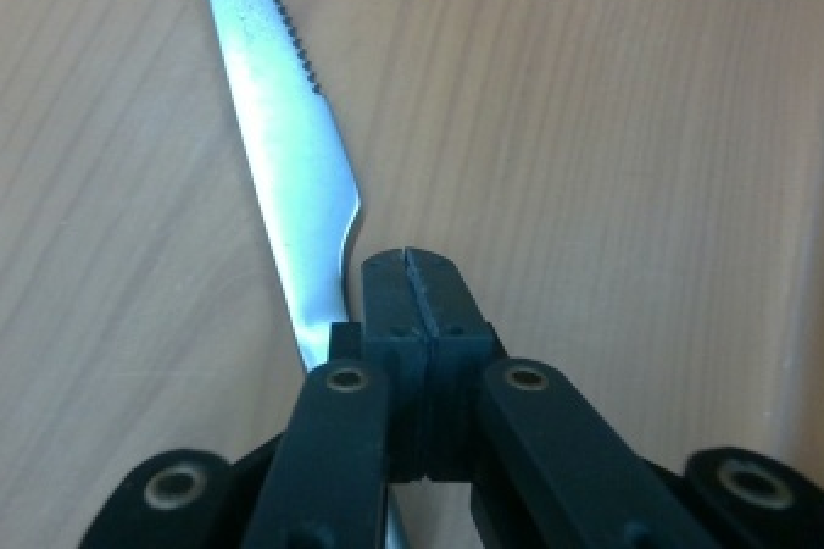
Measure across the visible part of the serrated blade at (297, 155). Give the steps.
True span ~ 2.2 cm
Edges: (251, 168), (343, 143)
Span in pixels = sqrt((343 - 251)**2 + (168 - 143)**2) = 95 px
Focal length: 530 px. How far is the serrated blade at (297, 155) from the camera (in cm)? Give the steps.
Distance = focal length * true span / span in pixels = 530 * 2.2 / 95 = 12.3 cm
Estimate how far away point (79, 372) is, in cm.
10.9
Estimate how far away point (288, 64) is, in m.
0.126
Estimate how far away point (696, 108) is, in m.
0.132
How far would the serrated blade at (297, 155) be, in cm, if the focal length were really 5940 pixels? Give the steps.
Distance = focal length * true span / span in pixels = 5940 * 2.2 / 95 = 137.6 cm
